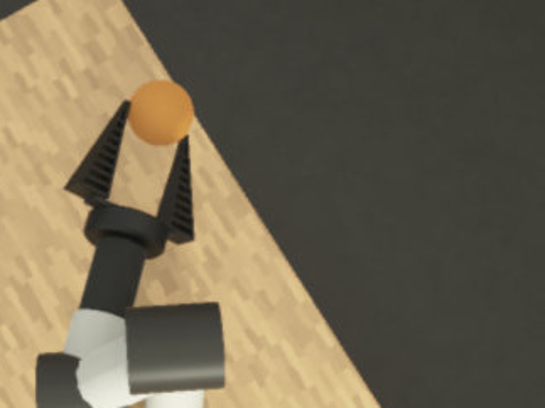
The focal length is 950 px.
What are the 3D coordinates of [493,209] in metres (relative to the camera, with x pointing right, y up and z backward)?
(0.498, -0.013, -2.190)

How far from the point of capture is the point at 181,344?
0.782 metres

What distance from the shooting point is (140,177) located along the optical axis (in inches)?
47.90

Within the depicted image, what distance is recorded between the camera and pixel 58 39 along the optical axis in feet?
4.042

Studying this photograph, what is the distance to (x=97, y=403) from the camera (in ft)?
2.750

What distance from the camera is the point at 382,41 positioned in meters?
2.222

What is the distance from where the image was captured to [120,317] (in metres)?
0.884

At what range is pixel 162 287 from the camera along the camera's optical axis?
3.930 feet

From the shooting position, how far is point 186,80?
2.148 meters

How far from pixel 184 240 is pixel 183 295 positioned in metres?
0.232

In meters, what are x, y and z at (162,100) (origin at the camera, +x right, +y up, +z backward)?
(-0.112, 0.106, -0.960)

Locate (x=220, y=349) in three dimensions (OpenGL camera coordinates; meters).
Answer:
(-0.044, -0.121, -0.786)

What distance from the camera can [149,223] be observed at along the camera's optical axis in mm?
911
